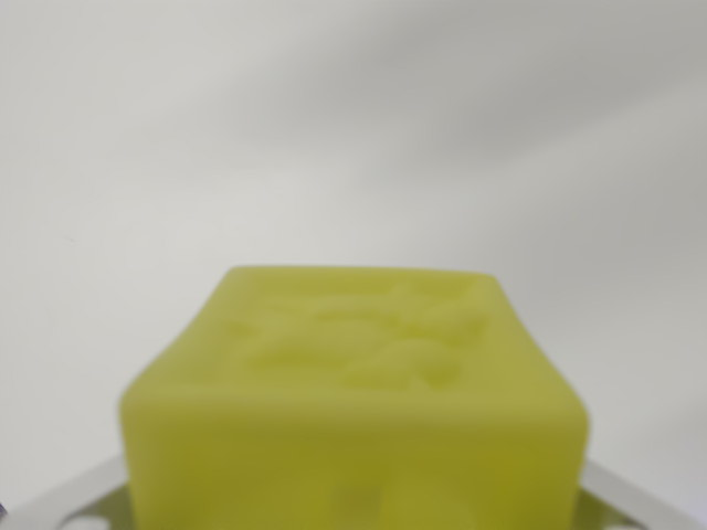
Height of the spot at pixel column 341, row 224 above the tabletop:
0.0 centimetres
